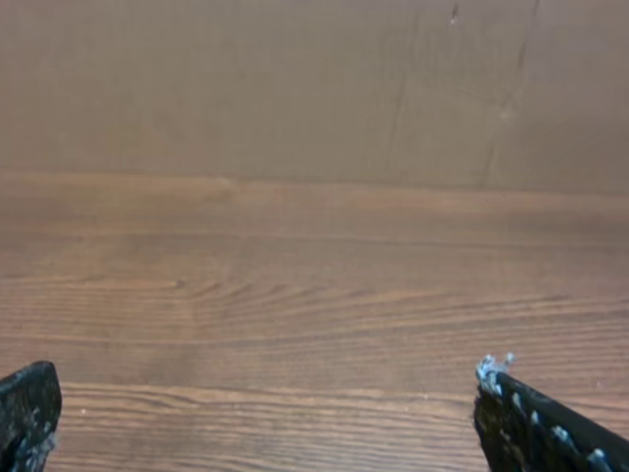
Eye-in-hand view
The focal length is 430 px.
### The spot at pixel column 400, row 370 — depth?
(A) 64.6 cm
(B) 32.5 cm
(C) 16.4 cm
B

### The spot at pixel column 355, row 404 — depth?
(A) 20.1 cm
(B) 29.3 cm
B

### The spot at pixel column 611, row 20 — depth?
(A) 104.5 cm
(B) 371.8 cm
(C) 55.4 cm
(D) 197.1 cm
C

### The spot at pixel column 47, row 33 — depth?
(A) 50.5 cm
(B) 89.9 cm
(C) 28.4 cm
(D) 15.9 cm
A

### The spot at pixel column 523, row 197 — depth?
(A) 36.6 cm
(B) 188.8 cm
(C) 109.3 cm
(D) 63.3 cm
D

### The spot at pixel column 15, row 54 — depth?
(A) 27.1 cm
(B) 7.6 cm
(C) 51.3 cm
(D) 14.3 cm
C

